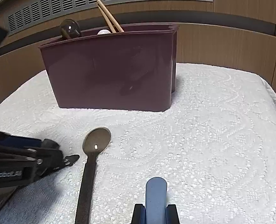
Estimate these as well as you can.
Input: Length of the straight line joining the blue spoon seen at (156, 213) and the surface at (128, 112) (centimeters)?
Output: approx. 16.4cm
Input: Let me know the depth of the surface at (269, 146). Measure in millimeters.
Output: approx. 178mm
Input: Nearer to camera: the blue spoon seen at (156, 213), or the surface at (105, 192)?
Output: the blue spoon seen at (156, 213)
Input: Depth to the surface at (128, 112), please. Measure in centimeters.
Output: approx. 25.8cm
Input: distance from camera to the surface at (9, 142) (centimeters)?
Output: approx. 16.2cm
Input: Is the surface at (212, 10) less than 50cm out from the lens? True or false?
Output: true
